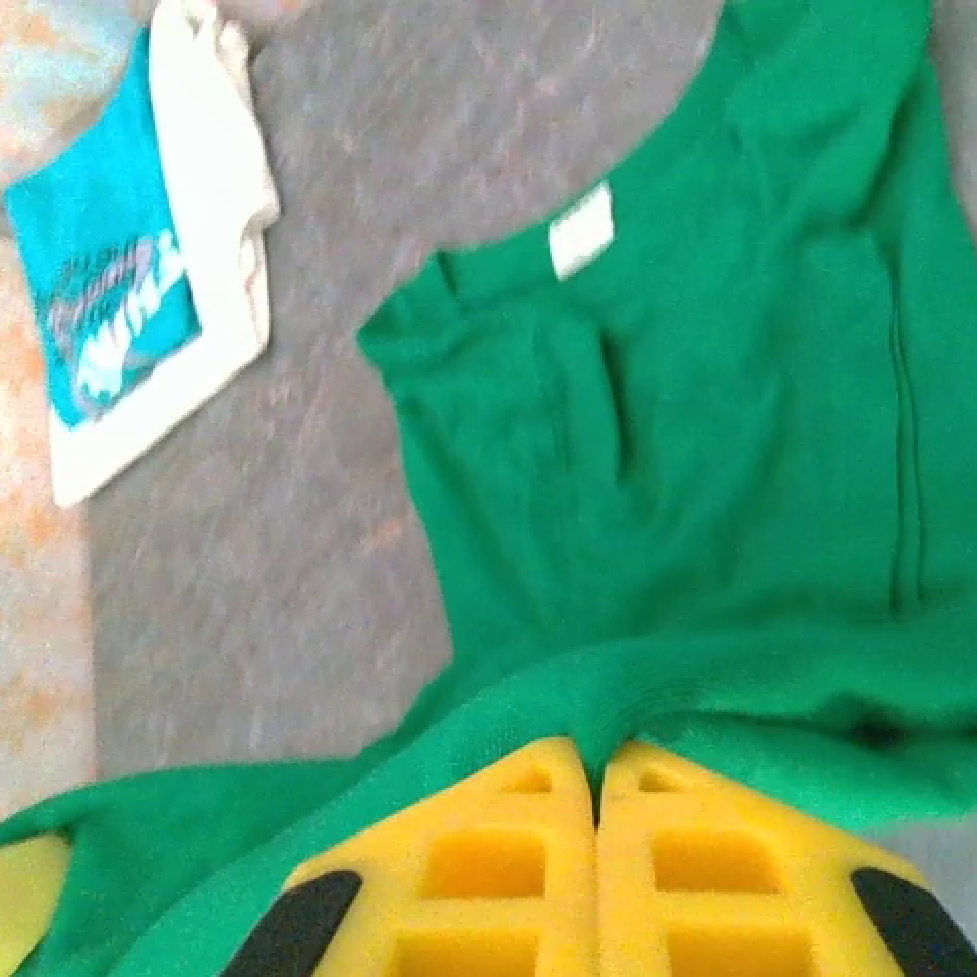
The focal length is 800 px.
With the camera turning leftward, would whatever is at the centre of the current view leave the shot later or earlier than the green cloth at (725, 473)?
Later.

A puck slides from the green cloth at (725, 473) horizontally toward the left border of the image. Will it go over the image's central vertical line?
Yes.

